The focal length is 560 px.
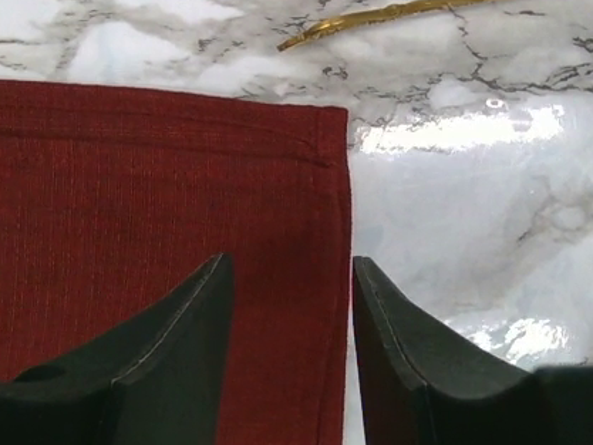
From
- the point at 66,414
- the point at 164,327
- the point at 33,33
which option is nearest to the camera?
the point at 66,414

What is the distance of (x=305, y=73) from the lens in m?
0.181

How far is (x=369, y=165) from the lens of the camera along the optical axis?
18.6cm

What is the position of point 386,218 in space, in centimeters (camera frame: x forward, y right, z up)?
(18.9, 3.1, 0.2)

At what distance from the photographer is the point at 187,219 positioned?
0.185 metres

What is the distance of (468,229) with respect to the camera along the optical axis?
0.624 ft

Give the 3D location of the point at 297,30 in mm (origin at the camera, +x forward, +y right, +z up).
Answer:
(179, 0, 63)

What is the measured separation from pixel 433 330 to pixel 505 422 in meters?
0.054

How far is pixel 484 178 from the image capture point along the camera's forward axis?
0.616 ft

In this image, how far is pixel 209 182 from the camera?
184 mm

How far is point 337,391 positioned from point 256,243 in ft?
0.197

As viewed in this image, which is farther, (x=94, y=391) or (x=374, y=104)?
(x=374, y=104)

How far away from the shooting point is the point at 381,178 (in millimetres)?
187

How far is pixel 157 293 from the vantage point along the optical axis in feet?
0.620

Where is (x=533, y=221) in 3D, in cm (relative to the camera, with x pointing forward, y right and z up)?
(19.0, 8.2, 0.0)

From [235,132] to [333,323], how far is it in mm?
73

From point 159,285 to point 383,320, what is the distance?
0.355 ft

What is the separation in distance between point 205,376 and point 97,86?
11.1 cm

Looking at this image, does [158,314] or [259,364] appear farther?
[259,364]

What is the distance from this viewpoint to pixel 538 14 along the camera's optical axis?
0.180 meters

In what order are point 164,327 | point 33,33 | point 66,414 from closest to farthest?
point 66,414
point 164,327
point 33,33

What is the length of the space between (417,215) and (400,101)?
1.53 inches
